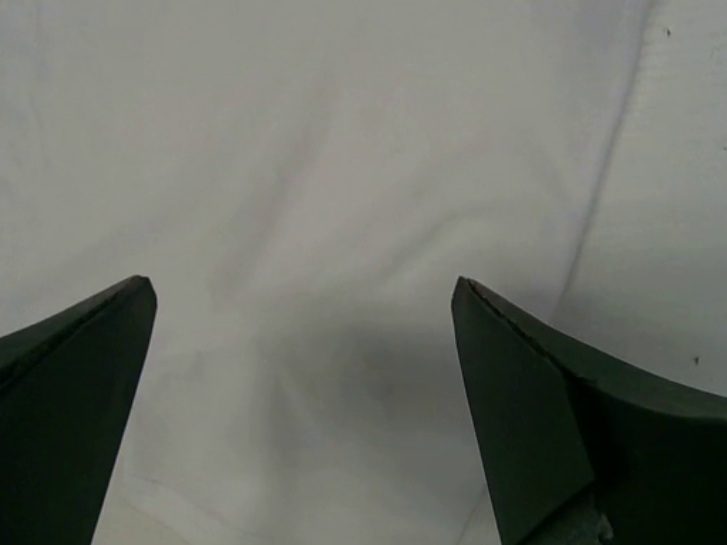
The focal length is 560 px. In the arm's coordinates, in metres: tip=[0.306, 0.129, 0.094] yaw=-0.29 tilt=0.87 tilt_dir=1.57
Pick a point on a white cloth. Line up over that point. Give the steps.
White cloth: at (302, 104)
Going straight down, the gripper lands at: (376, 260)
Error right in the picture ~ -0.031 m
Error up in the picture ~ 0.063 m
Picture right, in the arm's axes = (cos(yaw), sin(yaw)) = (cos(-0.29), sin(-0.29)) = (0.958, -0.286)
Picture up, in the arm's axes = (-sin(yaw), cos(yaw)) = (0.286, 0.958)
Move = error right * picture right + error up * picture up = -0.031 * (0.958, -0.286) + 0.063 * (0.286, 0.958) = (-0.012, 0.069) m
New position = tip + move = (0.306, 0.129) + (-0.012, 0.069) = (0.294, 0.198) m
Distance to move = sqrt((-0.012)**2 + 0.069**2) = 0.070 m
Lined up to begin with (within 0.02 m)? 0.070 >= 0.02, so no
